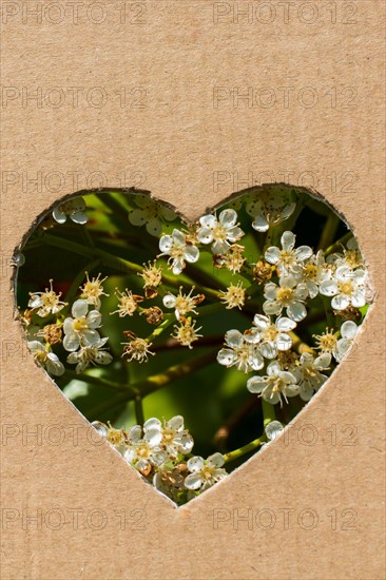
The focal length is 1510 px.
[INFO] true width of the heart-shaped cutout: 6cm.
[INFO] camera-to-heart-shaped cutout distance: 28cm.
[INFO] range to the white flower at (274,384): 27cm.
